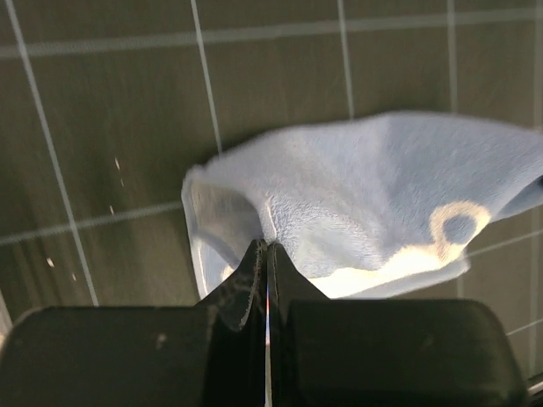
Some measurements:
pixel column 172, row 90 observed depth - 23.2 centimetres
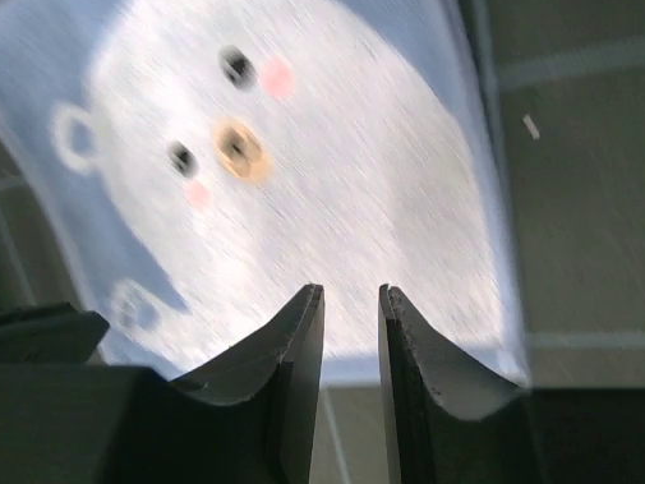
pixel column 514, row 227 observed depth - 19.8 centimetres
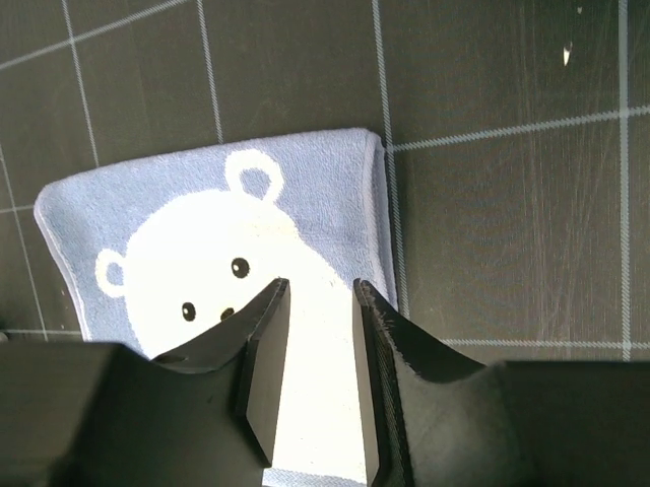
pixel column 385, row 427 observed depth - 7.1 centimetres
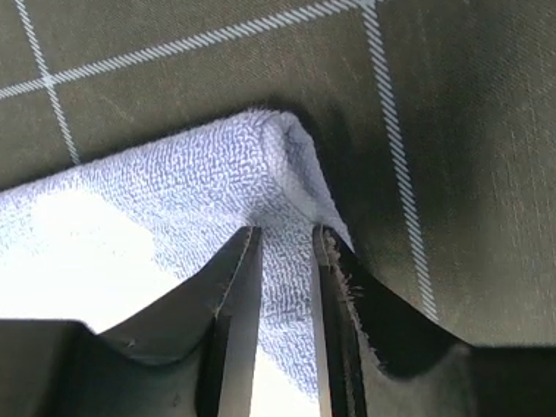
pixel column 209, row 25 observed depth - 14.4 centimetres
